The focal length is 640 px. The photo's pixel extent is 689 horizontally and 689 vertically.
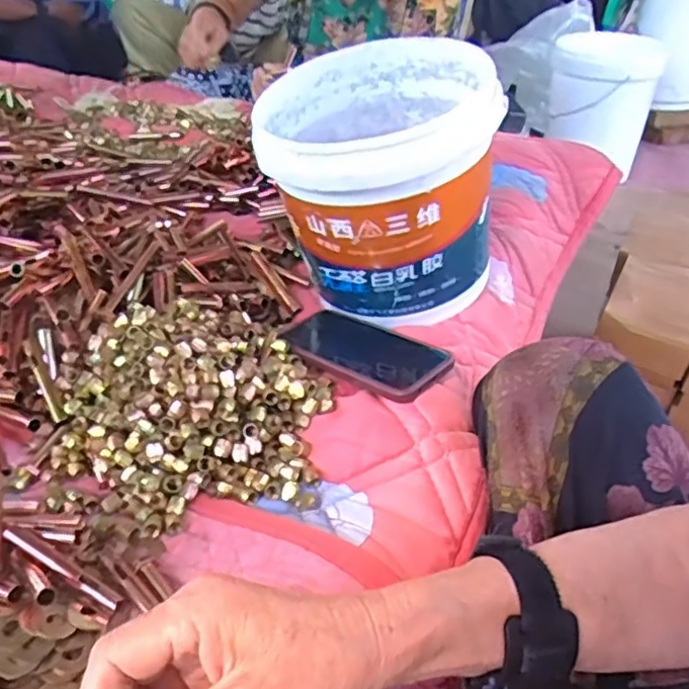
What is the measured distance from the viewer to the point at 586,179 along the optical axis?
931 millimetres

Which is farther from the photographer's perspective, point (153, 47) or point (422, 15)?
point (153, 47)

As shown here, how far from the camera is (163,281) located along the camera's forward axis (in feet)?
1.988

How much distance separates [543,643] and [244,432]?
0.277m

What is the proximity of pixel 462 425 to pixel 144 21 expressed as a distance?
6.836 ft

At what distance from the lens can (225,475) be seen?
474mm

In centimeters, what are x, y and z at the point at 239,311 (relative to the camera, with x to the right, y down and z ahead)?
(-10.0, -3.1, 61.0)

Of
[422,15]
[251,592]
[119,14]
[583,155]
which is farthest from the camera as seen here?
[119,14]

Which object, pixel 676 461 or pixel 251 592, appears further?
pixel 676 461

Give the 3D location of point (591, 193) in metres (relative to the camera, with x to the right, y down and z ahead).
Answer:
(0.357, -0.218, 0.930)

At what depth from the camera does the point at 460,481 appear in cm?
47.1

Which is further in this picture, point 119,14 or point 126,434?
point 119,14

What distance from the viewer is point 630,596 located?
297mm

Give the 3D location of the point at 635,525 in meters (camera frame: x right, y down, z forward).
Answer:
(0.150, 0.093, 0.326)

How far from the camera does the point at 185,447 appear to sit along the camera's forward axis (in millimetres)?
476

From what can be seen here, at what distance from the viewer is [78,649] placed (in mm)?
364

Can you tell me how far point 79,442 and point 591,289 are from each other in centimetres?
133.6

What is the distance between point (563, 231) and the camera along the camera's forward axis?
0.871 m

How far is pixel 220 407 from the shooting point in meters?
0.496

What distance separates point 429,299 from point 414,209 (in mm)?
106

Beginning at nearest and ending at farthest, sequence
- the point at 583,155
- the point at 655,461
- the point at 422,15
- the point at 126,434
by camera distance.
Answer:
1. the point at 655,461
2. the point at 126,434
3. the point at 583,155
4. the point at 422,15

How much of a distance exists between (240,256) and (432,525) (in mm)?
382

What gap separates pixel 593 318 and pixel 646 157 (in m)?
1.419
